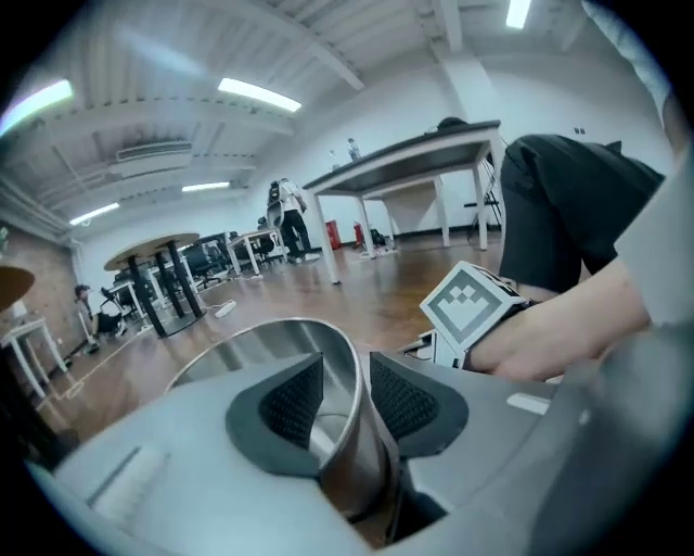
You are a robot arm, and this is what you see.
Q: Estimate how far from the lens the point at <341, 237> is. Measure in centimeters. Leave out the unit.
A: 339.1
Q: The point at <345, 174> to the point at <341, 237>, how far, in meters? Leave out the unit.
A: 2.519
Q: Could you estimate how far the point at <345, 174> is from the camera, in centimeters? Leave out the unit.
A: 88.2
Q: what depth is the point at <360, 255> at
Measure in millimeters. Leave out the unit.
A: 2038
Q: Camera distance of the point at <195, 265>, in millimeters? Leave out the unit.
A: 2810
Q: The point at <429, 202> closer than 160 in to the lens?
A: Yes.
